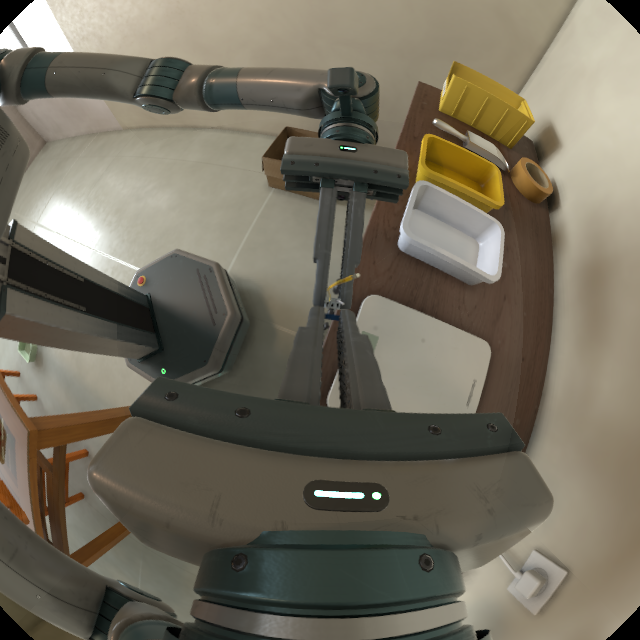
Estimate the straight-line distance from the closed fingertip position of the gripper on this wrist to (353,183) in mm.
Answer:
146

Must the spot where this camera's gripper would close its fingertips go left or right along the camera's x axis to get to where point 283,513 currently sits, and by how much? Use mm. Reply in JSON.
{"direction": "left", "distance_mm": 16}

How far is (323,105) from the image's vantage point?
260mm

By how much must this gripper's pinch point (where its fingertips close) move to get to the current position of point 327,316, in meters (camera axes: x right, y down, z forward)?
(-0.003, -0.004, -0.003)

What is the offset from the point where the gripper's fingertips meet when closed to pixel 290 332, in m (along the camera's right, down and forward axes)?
(-0.141, 0.054, 0.948)

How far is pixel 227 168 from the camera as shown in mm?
1335

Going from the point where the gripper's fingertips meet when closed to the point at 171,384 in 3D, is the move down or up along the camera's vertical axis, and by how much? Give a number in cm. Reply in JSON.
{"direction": "down", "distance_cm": 2.0}

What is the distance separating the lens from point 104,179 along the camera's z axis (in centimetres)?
133.9

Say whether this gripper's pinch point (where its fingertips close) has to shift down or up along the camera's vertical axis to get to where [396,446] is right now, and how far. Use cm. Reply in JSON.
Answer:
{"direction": "down", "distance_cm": 3.3}

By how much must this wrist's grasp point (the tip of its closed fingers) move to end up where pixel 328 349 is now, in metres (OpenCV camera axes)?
(0.003, 0.038, 0.140)

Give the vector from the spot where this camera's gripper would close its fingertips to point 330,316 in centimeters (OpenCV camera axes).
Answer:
(0.0, -0.4, -0.3)

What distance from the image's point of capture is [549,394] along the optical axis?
32.4 cm

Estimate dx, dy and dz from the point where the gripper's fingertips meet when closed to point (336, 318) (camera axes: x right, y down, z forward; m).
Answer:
(0.004, -0.003, -0.003)

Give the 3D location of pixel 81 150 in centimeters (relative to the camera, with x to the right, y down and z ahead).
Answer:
(-249.9, -177.6, 144.2)

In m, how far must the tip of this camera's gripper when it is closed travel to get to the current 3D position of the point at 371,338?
0.14

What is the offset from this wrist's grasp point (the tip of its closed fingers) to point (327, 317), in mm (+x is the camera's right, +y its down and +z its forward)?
(-3, -4, -3)

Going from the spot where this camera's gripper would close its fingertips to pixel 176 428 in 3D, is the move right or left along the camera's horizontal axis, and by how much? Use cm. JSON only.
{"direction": "left", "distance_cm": 4.9}
